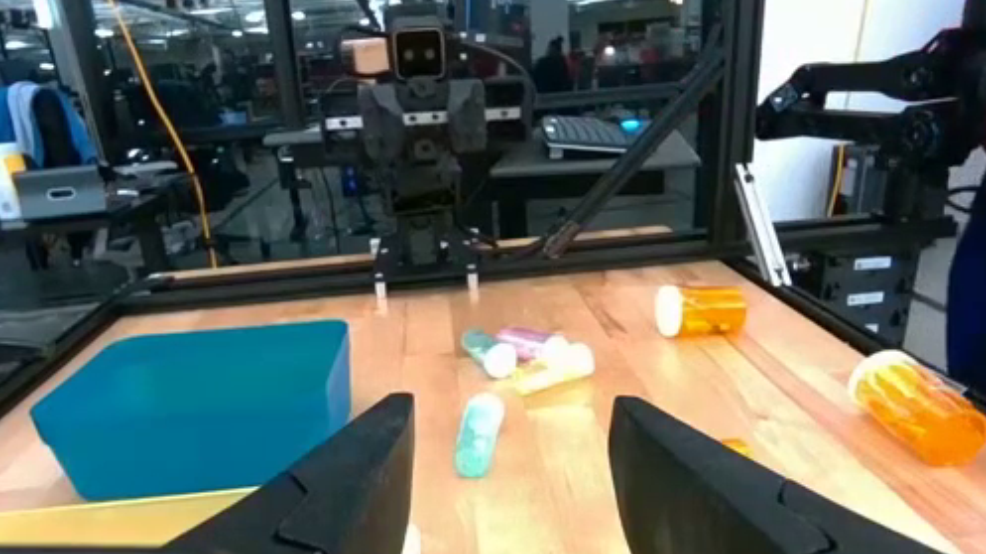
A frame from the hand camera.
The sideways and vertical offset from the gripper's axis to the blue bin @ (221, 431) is 15.8 centimeters to the left and 14.9 centimeters down.
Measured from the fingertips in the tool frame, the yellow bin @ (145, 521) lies 16.2 centimeters to the left, 14.4 centimeters down and 15.9 centimeters forward.
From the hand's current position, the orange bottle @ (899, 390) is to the right.
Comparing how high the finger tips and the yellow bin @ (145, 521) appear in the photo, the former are higher.
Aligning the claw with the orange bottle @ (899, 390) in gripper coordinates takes 27.4 centimeters to the right and 13.0 centimeters down.
